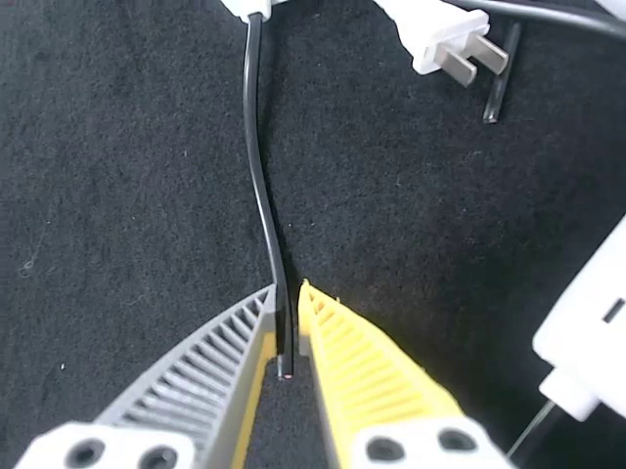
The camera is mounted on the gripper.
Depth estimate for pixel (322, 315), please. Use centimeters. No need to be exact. Approximately 11 cm.
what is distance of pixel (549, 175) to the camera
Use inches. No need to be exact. Around 4 in.
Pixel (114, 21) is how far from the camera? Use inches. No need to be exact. About 6 in.
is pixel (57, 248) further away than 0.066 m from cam Yes
